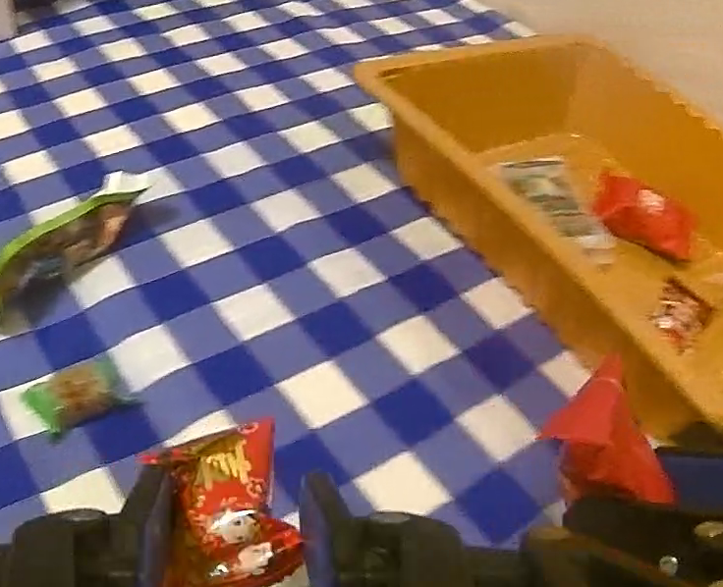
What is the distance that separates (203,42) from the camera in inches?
20.72

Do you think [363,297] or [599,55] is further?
[599,55]

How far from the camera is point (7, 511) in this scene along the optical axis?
0.244m

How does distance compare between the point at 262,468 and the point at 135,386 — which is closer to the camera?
the point at 262,468

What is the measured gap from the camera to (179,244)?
1.189 feet

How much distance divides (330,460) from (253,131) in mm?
238

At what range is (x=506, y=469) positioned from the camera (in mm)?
293

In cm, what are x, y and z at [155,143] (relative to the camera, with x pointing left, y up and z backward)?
(12.2, 9.1, -42.2)

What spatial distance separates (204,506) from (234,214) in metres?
0.261

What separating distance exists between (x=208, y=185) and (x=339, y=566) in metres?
0.328

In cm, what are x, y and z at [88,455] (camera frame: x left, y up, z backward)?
(10.7, -6.5, -27.0)

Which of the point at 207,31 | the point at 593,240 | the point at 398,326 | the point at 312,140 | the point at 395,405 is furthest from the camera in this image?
the point at 207,31

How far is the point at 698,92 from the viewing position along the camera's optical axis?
1.722 feet

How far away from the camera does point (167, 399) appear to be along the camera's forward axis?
0.295m

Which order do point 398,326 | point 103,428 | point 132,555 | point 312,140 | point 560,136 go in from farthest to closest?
point 560,136 > point 312,140 > point 398,326 > point 103,428 > point 132,555

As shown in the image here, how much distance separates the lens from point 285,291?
1.147 ft

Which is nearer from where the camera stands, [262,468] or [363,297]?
[262,468]

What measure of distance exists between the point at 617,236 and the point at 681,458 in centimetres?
24.5

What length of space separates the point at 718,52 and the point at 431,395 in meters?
0.383

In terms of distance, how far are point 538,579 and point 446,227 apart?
32.3cm

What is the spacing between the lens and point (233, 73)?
19.58 inches

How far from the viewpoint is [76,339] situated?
0.310 metres

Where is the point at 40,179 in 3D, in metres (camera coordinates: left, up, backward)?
(0.181, 0.067, -0.386)
